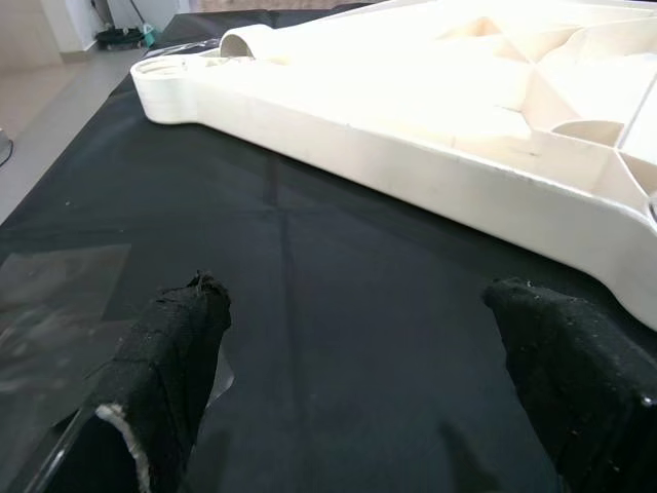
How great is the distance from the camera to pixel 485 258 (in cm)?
20.8

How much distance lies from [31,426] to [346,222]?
15.8 centimetres

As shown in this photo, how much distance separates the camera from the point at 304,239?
217 mm

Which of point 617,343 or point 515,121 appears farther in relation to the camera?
point 515,121

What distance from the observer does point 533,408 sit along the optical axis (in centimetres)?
8.3

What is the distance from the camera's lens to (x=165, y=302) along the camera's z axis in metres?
0.082

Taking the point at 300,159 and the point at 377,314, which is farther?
the point at 300,159

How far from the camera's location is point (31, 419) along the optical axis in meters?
0.147

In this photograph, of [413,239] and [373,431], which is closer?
[373,431]

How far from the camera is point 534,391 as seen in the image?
0.082 m

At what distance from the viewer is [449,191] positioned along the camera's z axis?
0.209m

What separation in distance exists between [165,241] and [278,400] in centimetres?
11.2

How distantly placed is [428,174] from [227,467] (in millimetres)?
156

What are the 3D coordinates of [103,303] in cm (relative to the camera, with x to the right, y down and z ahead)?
(-10.4, 2.5, 18.9)

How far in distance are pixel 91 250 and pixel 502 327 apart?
20.2 centimetres

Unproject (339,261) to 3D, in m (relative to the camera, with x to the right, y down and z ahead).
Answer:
(0.004, 0.007, 0.205)

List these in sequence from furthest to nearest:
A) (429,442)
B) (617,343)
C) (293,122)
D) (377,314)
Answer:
(293,122), (377,314), (429,442), (617,343)

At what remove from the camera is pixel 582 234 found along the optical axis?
0.179 m

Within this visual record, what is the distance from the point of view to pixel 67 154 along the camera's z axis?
286 mm

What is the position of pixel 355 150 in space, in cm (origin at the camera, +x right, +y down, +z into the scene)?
(1.3, -5.4, 23.3)

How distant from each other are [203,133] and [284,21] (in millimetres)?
348

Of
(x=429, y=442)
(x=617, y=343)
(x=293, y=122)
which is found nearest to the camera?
(x=617, y=343)

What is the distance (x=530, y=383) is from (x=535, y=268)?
13.2 centimetres
